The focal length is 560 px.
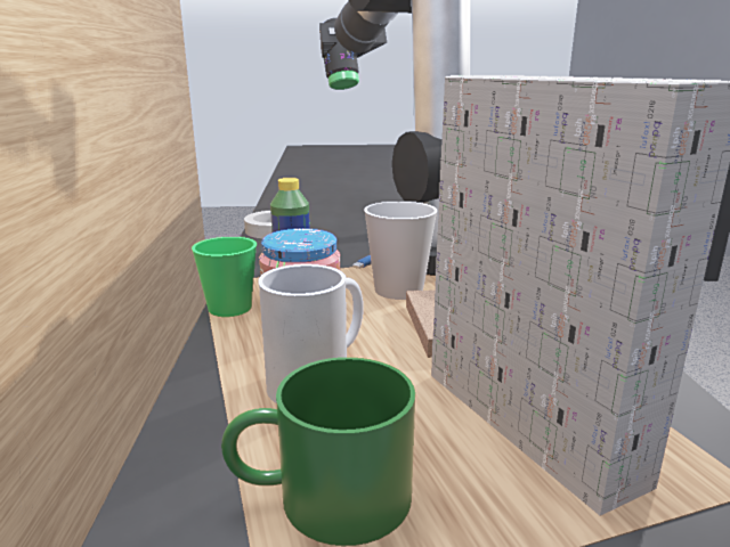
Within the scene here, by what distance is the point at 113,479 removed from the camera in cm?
125.9

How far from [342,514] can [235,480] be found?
10.3cm

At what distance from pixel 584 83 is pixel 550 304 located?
14.1 cm

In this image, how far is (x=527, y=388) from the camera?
414 mm

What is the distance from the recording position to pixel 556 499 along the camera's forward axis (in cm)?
38.4

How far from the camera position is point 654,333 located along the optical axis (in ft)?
1.091

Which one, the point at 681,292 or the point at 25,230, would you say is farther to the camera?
the point at 25,230

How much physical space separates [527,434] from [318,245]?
287mm

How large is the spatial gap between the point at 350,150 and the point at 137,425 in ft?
3.620

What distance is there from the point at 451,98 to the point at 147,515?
0.371 meters

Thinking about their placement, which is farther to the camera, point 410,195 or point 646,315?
point 410,195

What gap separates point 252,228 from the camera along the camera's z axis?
971 millimetres

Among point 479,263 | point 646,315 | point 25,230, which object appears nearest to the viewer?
point 646,315

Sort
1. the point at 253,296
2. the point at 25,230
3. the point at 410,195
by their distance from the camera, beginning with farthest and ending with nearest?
1. the point at 25,230
2. the point at 410,195
3. the point at 253,296

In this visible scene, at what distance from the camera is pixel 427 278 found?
0.783m

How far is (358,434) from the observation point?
1.049 feet

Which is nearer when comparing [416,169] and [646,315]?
[646,315]

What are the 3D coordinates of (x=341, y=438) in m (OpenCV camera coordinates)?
(-0.013, 0.094, 0.320)

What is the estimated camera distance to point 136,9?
4.847ft

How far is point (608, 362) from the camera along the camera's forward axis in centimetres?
34.3

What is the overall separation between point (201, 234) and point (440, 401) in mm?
1820

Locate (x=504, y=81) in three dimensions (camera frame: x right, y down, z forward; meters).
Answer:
(0.095, -0.131, 0.384)

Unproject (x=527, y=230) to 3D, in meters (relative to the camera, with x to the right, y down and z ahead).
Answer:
(0.112, -0.029, 0.387)
